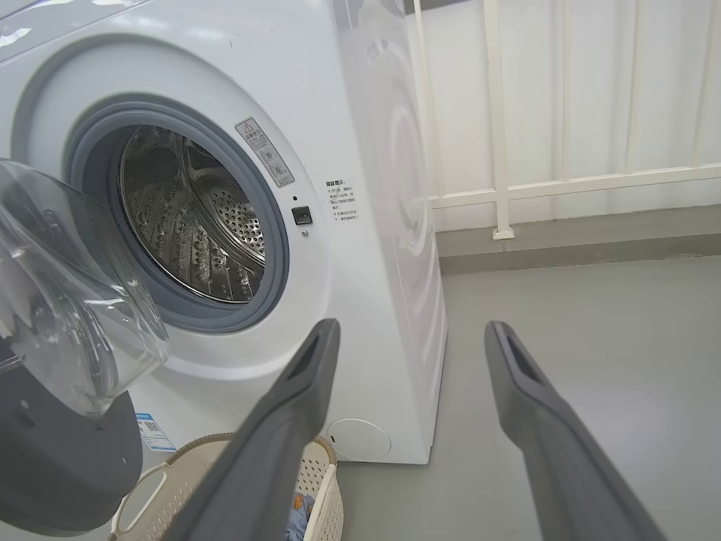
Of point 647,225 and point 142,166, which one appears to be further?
point 647,225

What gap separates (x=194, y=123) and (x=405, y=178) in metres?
0.27

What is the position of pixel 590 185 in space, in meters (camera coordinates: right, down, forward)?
(0.673, -0.248, 1.027)

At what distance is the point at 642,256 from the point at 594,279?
0.547 feet

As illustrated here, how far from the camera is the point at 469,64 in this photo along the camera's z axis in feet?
3.30

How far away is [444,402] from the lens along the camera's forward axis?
0.72 meters

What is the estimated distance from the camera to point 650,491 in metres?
0.47

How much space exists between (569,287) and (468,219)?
1.300 feet

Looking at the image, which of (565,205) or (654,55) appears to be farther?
(565,205)

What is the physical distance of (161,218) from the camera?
663 millimetres

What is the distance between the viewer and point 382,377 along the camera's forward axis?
51.2 cm

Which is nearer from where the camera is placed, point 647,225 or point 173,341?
point 173,341

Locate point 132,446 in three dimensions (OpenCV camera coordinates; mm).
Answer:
(-221, 172, 381)

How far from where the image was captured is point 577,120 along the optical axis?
0.98 m

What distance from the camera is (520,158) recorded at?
1078 mm

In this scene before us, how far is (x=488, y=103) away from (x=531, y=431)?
1.14 m

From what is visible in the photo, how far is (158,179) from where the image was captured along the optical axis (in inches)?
26.39

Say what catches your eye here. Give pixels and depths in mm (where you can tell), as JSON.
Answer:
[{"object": "basket", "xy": [319, 482]}, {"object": "white railing", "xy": [633, 176], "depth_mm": 972}, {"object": "white washing machine", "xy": [372, 226], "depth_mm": 414}, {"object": "low kerb", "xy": [633, 234], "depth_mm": 1002}]
